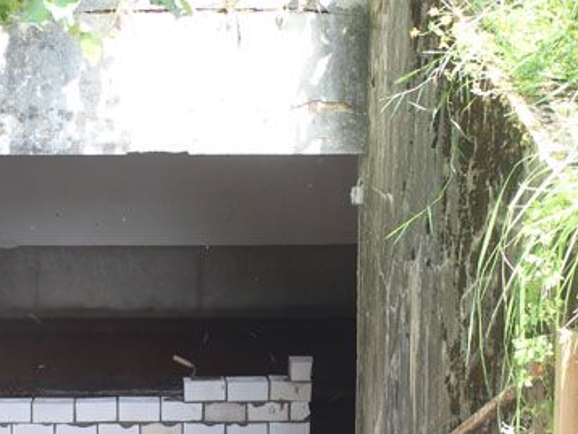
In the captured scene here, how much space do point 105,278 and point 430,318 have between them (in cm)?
806

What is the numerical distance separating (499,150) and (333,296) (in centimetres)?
913

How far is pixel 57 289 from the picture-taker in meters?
12.6

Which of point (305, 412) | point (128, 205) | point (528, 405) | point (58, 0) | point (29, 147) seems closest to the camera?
point (58, 0)

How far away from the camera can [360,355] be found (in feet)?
22.9

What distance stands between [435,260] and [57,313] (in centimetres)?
834

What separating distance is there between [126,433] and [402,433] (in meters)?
3.55

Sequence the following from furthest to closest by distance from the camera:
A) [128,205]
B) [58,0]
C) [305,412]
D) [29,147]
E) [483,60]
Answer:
[128,205]
[305,412]
[29,147]
[483,60]
[58,0]

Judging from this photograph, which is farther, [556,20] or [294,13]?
[294,13]

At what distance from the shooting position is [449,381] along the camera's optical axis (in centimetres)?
463

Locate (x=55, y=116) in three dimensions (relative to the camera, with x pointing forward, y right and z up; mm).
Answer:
(6103, -1222, 527)

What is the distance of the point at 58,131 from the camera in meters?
6.12

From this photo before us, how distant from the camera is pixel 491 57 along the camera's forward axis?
13.5 ft

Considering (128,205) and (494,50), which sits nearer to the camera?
(494,50)

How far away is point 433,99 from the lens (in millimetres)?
4959

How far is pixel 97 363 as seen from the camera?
10638mm

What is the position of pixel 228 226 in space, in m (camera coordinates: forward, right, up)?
(11.77, -0.61, -0.10)

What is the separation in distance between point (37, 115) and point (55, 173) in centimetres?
456

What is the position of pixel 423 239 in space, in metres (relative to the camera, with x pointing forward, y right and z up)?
(5.19, 0.58, -0.10)

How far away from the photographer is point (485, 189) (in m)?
4.08

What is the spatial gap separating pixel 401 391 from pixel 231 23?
6.88ft

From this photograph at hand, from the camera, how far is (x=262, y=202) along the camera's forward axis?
1161 cm

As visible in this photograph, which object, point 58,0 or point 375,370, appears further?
point 375,370
